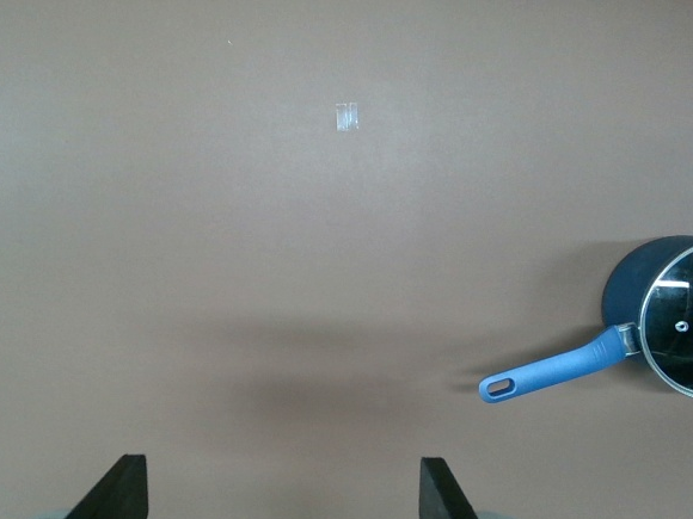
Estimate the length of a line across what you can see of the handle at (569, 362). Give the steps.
Real size ≈ 16.9 cm
Edge pixels: (483, 399), (632, 337)
Apparent size = sqrt((632 - 483)^2 + (399 - 337)^2) = 161 px
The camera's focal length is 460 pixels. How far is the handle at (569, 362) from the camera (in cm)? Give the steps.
Depth = focal length * real size / apparent size = 460 * 16.9 / 161 = 48.3 cm
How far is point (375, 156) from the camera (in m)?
0.53
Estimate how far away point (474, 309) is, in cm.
55.4
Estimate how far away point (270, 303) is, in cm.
56.9
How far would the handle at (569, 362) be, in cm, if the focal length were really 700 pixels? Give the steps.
Depth = focal length * real size / apparent size = 700 * 16.9 / 161 = 73.5 cm
